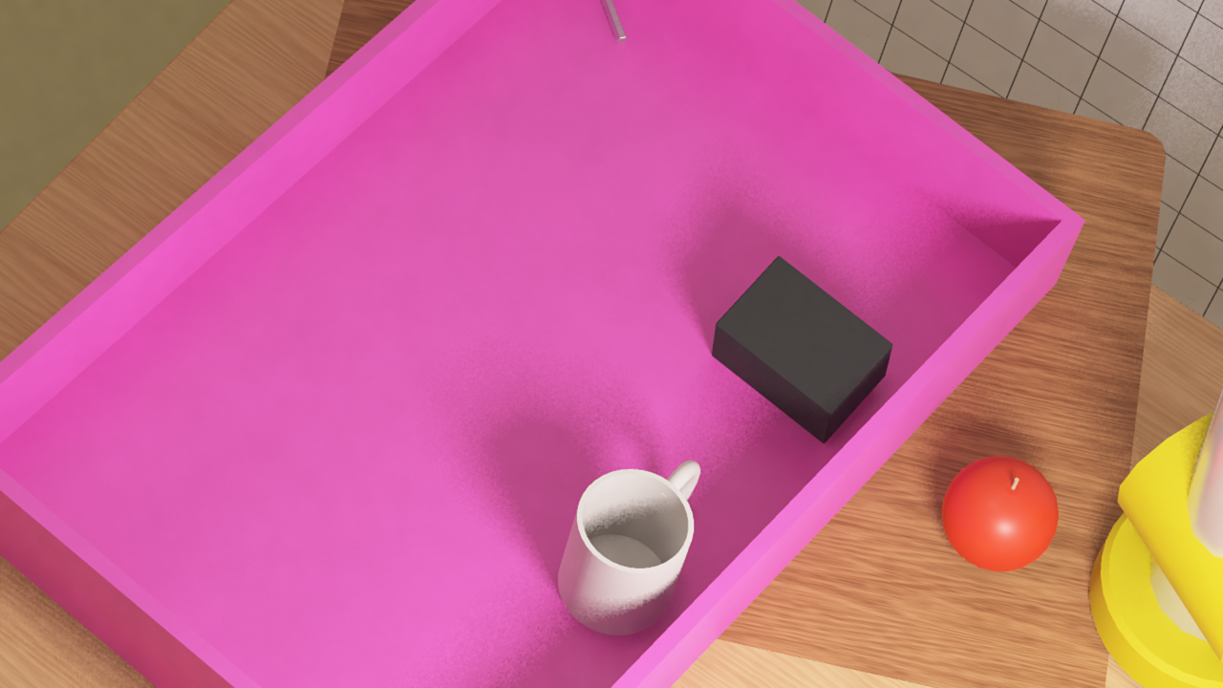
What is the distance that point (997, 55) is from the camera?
2880 mm

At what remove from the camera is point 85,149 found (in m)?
2.482

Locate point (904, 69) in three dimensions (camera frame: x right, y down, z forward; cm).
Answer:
(21.6, -20.2, 295.5)

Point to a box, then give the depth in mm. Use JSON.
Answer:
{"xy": [801, 349], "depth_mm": 2420}

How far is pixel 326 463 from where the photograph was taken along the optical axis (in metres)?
2.389

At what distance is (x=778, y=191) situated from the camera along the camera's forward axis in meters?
2.541

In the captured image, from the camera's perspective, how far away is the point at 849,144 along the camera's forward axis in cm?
256.8

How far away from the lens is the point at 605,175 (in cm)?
252.7

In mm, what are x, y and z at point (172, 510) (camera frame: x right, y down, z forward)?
(-258, 98, 2357)

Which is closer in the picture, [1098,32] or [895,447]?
[895,447]

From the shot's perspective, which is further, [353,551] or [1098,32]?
[1098,32]

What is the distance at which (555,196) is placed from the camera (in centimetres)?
251.3

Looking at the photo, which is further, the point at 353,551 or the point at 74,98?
the point at 74,98

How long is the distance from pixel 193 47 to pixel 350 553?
14.67 inches

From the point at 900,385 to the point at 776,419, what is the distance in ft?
0.278

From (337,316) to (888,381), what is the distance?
0.342 metres

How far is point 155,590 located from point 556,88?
17.51 inches

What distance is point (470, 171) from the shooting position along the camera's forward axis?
2.513 metres
